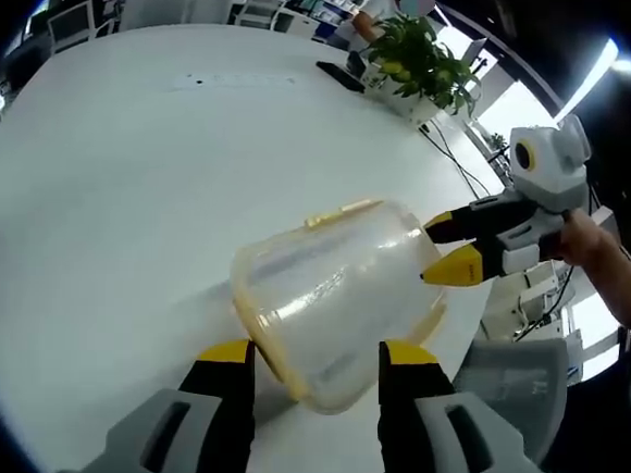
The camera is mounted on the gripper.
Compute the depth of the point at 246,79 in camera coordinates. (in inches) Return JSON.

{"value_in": 13.6}

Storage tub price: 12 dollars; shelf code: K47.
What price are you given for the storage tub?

12 dollars

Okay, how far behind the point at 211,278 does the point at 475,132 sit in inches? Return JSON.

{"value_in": 90.9}

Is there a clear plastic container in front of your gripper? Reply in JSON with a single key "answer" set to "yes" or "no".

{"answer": "yes"}

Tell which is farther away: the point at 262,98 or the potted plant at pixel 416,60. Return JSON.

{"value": "potted plant at pixel 416,60"}

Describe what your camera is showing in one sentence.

A clear plastic container with yellowish edges is tilted above a white table, between the yellow-tipped fingers of my gripper and a second gripper on the right, with a leafy green plant in the background.

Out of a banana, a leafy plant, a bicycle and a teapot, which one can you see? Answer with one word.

plant

